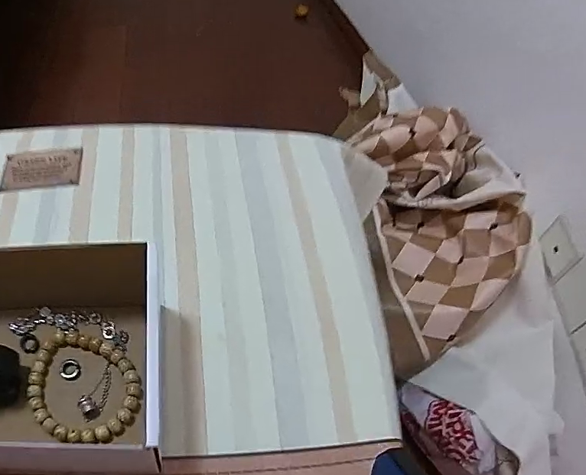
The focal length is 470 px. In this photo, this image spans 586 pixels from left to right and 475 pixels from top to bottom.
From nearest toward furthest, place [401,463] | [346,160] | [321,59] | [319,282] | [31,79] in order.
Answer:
[401,463] < [319,282] < [346,160] < [31,79] < [321,59]

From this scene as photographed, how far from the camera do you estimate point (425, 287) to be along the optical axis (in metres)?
0.706

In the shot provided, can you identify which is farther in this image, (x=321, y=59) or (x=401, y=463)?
(x=321, y=59)

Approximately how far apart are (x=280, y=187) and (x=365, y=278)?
108 mm

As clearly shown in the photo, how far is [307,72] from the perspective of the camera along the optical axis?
1385 mm

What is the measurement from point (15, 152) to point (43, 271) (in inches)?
7.53

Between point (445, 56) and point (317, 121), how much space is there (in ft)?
1.289

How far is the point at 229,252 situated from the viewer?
1.159ft

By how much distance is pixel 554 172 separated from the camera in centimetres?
71.8

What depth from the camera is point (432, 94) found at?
109.6cm

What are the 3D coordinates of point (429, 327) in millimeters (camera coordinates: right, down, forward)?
(205, 123, 670)

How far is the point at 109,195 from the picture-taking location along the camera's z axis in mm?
367

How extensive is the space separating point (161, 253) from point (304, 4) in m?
1.690

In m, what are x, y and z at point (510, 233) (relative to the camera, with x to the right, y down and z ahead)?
(0.344, -0.019, 0.686)

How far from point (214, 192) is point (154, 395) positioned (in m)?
0.216

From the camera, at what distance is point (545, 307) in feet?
2.344

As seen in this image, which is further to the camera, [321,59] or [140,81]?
[321,59]

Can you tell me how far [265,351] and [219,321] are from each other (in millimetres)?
38

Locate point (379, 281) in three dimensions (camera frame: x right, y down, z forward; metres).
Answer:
(0.135, 0.064, 0.719)

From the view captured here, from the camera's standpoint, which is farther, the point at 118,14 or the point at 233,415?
the point at 118,14

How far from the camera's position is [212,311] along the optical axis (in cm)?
31.9

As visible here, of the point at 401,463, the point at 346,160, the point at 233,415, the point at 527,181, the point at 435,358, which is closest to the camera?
the point at 401,463

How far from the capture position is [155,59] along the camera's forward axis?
130.7 cm
